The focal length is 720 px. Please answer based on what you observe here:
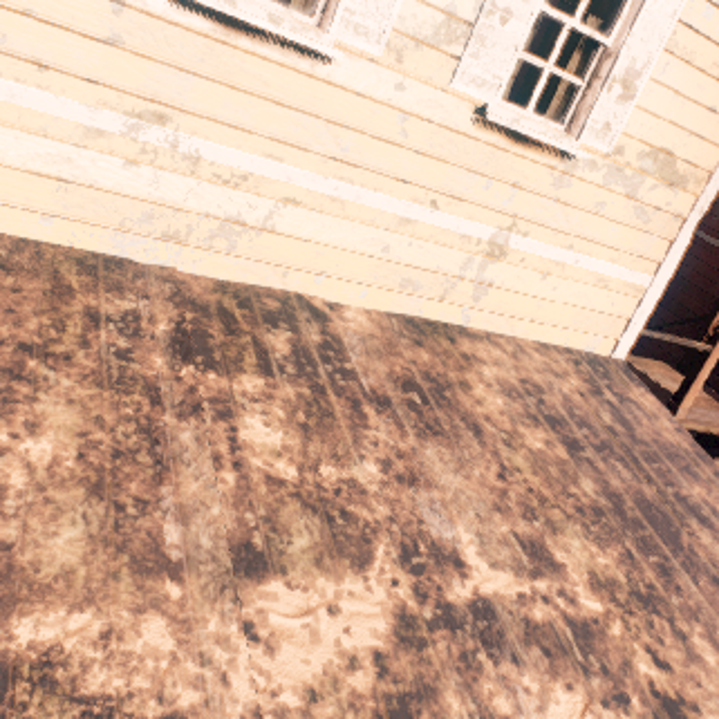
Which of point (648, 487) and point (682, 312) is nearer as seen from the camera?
point (648, 487)

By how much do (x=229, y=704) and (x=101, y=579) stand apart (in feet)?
2.03

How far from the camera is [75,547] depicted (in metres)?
2.73

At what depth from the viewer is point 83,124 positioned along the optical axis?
3908mm

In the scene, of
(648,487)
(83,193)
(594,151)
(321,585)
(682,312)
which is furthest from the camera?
(682,312)

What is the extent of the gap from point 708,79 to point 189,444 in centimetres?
460

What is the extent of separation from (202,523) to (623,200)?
411 cm

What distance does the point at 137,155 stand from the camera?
160 inches

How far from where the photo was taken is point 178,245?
446 centimetres

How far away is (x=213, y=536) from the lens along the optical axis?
3010 millimetres

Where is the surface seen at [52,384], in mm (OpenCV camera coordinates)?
(-1334, 90, 3326)

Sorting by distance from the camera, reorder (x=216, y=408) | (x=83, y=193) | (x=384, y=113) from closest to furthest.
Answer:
(x=216, y=408), (x=83, y=193), (x=384, y=113)

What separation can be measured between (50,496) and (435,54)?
10.7ft

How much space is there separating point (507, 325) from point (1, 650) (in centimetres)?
422

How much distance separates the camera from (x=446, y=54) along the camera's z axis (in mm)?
4334

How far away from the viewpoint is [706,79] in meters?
5.09

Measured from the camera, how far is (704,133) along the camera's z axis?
5.34 m

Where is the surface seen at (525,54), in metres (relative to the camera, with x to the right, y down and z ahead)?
(1.12, -2.07, 4.59)

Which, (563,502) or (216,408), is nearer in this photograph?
(216,408)

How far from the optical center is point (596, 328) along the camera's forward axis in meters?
6.09

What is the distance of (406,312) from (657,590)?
2.49m

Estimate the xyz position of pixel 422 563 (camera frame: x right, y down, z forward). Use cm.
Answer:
(30, 91, 334)

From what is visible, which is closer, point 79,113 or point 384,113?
point 79,113
